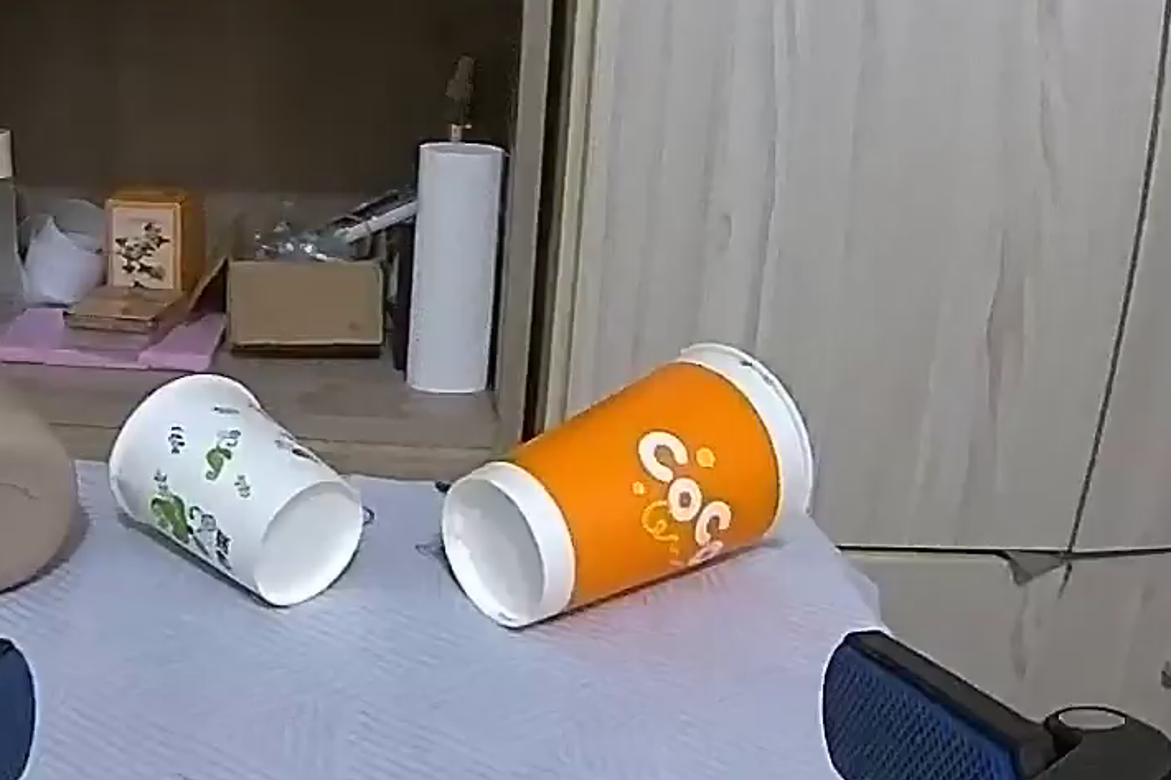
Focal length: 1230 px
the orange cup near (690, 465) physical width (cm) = 7.0
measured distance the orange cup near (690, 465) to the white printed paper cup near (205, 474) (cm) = 18.0
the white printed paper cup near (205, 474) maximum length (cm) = 10.0
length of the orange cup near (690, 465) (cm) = 15.3
